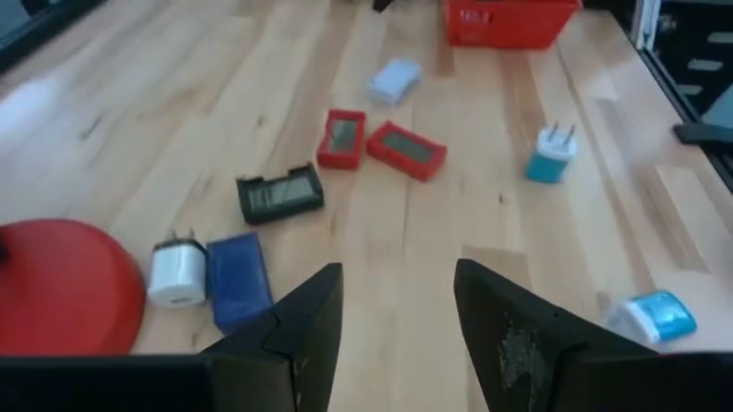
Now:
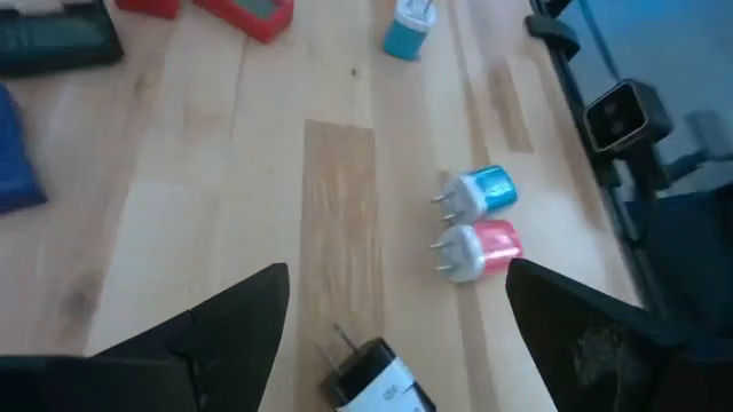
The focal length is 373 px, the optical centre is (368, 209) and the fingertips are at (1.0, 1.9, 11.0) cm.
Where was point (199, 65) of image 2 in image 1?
[375, 205]
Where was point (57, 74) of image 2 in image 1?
[284, 221]
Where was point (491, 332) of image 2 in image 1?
out of view
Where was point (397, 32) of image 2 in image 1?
[540, 163]
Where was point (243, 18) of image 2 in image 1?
[406, 164]
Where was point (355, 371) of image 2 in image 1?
out of view
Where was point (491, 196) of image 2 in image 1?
[663, 322]
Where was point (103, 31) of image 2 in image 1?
[313, 185]
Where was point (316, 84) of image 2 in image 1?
[469, 213]
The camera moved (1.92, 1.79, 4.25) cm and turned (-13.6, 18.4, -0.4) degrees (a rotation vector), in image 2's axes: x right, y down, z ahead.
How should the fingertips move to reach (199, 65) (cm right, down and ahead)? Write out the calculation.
Same point in image 1: (375, 205)
Lens distortion: small
Corrected for the turn = (375, 205) rotated by (13.6, -18.4, 0.4) degrees = (250, 111)
Disparity in x = 250 - 199 = 51 px
Pixels from centre = 250 - 368 = -118 px
Depth = (focal length · move right - pixels from centre · move ahead) / disparity = (373 · 1.92 - (-118) · 4.25) / 51 = (716.16 - (-501.5)) / 51 = 1217.66 / 51 = 23.9 cm
Right of the camera = (x - centre x) · depth / focal length = (199 - 368) · 23.9 / 373 = -10.8 cm
Down from the camera = (y - centre y) · depth / focal length = (65 - 209) · 23.9 / 373 = -9.2 cm
Offset = (right, down, depth) - fingertips = (-10.8, -9.2, 23.9) - (1.0, 1.9, 11.0) = (-11.8, -11.1, 12.9) cm
Is that point where the fingertips would close? no
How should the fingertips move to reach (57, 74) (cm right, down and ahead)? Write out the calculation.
Same point in image 1: (284, 221)
Lens distortion: small
Corrected for the turn = (284, 221) rotated by (13.6, -18.4, 0.4) degrees = (139, 125)
Disparity in x = 139 - 57 = 82 px
Pixels from centre = 139 - 368 = -229 px
Depth = (focal length · move right - pixels from centre · move ahead) / disparity = (373 · 1.92 - (-229) · 4.25) / 82 = (716.16 - (-973.25)) / 82 = 1689.41 / 82 = 20.6 cm
Right of the camera ≈ -17.4 cm
Down from the camera ≈ -7.6 cm
Offset = (right, down, depth) - fingertips = (-17.4, -7.6, 20.6) - (1.0, 1.9, 11.0) = (-18.4, -9.5, 9.6) cm
Is that point where the fingertips would close? no
